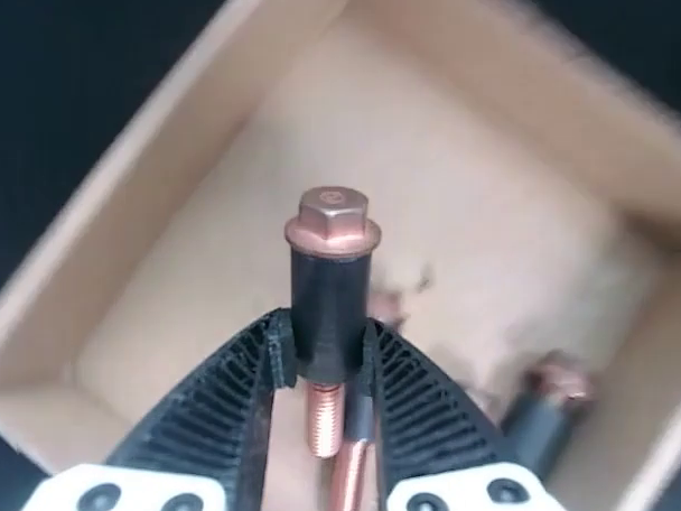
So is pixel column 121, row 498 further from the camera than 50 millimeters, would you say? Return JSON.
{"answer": true}
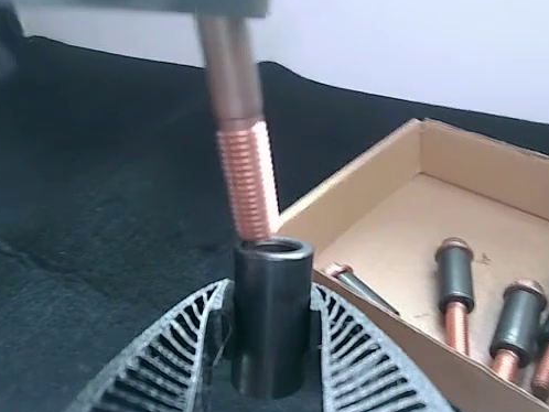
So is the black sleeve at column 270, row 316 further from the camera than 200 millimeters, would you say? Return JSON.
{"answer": false}
